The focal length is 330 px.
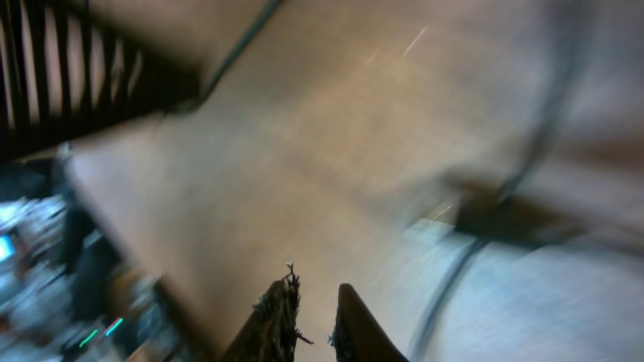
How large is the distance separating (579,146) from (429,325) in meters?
0.101

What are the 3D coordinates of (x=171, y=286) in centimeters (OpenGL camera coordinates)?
(-18.7, -13.5, -41.1)

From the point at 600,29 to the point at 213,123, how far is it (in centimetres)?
20.6

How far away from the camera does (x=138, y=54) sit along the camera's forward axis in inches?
3.92

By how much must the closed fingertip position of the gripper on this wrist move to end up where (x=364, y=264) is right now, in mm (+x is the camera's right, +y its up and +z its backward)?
(24, -10, -76)

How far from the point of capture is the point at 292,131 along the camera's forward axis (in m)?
0.177

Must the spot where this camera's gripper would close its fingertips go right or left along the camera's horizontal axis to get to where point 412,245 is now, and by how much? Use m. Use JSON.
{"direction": "right", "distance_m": 0.042}

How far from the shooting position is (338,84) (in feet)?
0.485

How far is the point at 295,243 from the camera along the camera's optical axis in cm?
20.6

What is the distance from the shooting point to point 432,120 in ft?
0.405

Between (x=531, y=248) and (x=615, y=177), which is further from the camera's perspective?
(x=531, y=248)

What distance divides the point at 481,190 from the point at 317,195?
85mm

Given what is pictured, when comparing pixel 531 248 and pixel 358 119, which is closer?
pixel 531 248

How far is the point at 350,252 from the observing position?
0.175 m

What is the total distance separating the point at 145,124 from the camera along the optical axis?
0.314 m

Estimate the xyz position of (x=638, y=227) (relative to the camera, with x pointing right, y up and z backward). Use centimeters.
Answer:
(9.1, -1.4, -9.3)

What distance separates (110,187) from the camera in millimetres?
475

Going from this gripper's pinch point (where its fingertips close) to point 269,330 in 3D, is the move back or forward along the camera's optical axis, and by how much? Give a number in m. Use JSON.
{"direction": "back", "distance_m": 0.031}

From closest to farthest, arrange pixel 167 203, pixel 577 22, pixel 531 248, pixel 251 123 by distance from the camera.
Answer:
pixel 577 22 < pixel 531 248 < pixel 251 123 < pixel 167 203

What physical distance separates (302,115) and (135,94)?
0.083 meters

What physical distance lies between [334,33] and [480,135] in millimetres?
74

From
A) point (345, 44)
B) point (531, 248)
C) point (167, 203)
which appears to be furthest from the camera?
point (167, 203)

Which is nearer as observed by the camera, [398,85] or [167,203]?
[398,85]

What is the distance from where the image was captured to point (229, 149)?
22.5cm

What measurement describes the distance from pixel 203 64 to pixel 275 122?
75 millimetres

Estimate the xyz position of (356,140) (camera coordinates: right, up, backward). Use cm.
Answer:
(1.7, 1.8, -15.0)

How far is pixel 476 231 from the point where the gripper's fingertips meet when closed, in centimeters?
6.9
